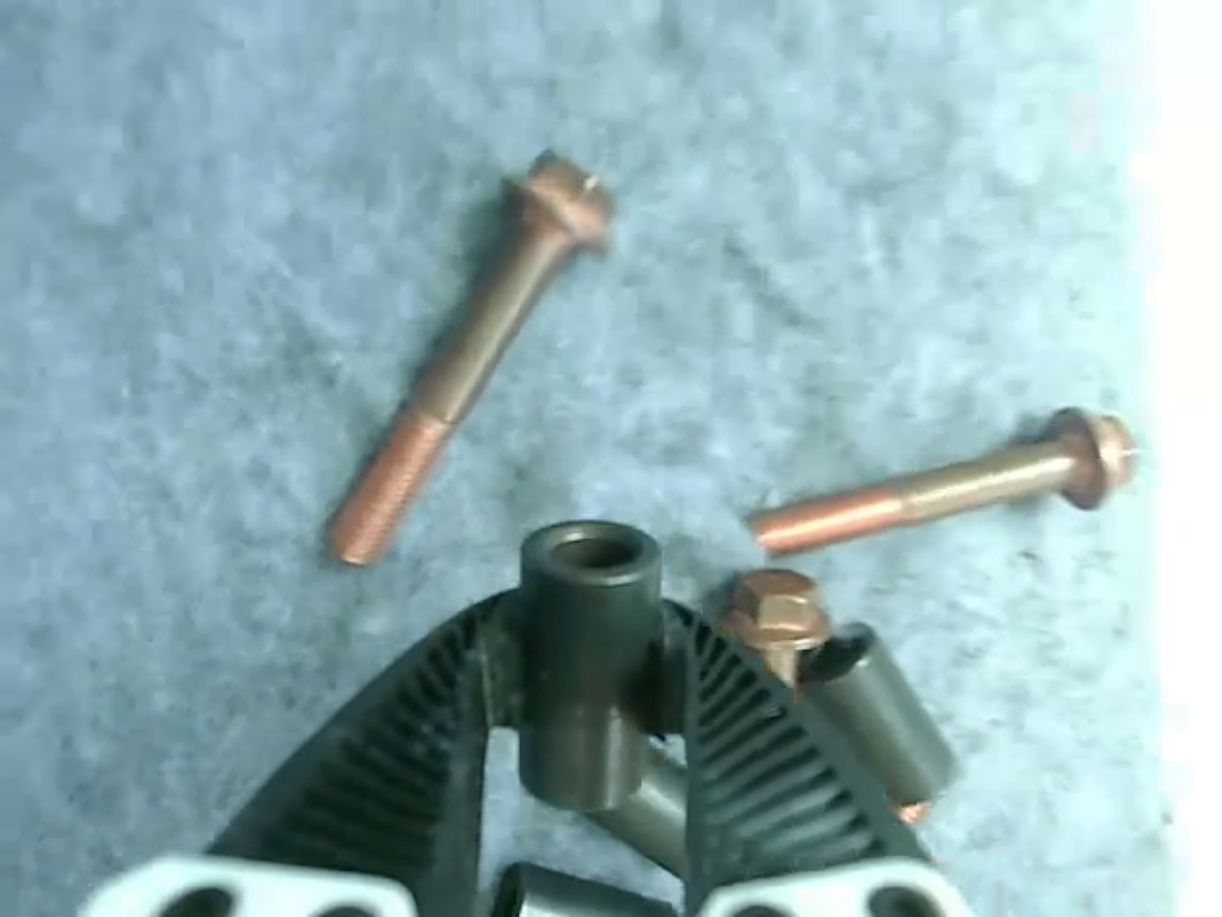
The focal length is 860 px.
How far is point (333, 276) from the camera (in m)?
0.14
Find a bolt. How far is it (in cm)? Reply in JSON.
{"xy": [562, 199], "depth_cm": 13.5}
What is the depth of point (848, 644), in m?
0.17
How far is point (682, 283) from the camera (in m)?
0.16
